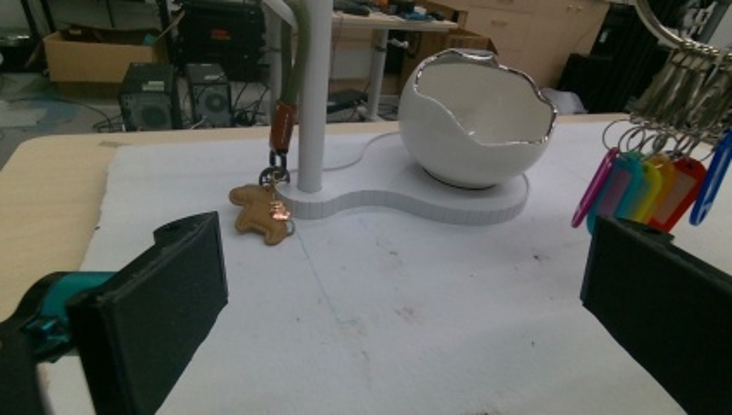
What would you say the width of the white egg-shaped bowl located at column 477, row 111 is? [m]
Approximately 0.127 meters
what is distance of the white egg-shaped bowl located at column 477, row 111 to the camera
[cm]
Approximately 38.5 centimeters
